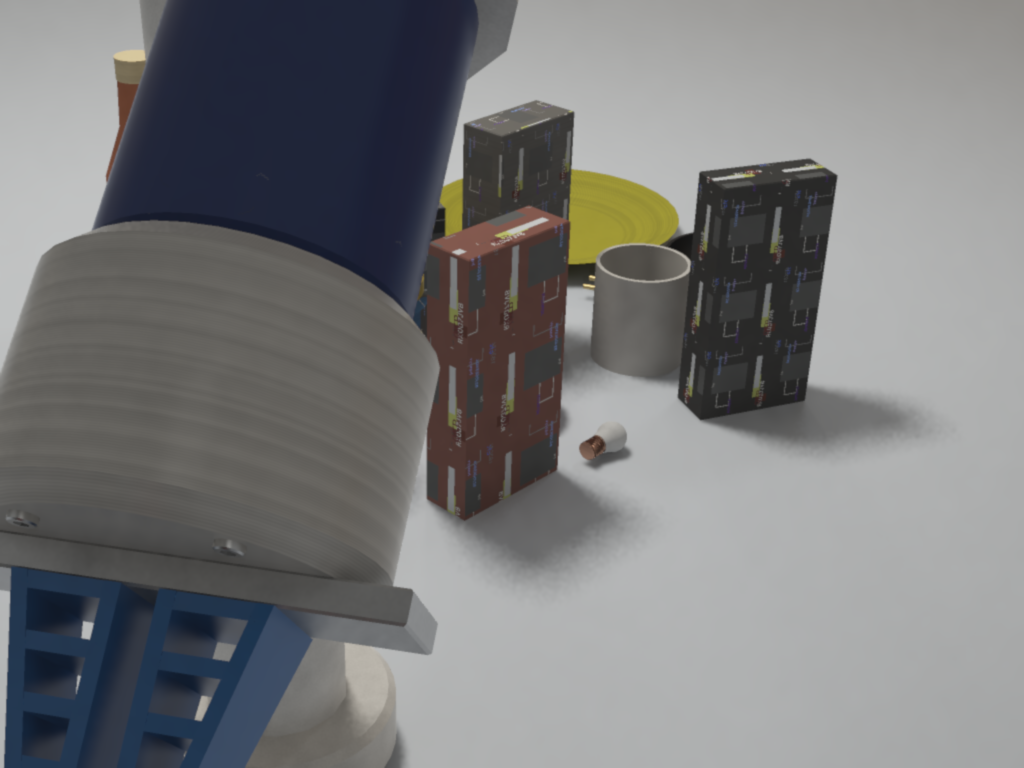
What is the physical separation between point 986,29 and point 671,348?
4.025 ft

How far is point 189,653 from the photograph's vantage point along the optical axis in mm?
234

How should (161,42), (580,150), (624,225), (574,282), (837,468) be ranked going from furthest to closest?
(580,150), (624,225), (574,282), (837,468), (161,42)

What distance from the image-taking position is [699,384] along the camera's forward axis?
1.082 meters

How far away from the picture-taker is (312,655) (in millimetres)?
716

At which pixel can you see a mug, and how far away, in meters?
(639, 309), 1.122 meters

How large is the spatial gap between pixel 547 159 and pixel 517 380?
230 millimetres

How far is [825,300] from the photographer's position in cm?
128.5

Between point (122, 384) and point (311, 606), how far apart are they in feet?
0.145

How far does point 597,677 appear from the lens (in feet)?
2.724

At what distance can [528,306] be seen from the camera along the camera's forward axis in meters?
0.932

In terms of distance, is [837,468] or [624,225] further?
[624,225]

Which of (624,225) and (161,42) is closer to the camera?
(161,42)

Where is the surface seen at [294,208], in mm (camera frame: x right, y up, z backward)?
(-35, 28, -235)

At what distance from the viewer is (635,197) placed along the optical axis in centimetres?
144.3

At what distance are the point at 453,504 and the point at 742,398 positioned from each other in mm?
259

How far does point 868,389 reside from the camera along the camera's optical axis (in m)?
1.143

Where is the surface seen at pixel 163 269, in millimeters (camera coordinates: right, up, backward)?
(-53, 17, -221)
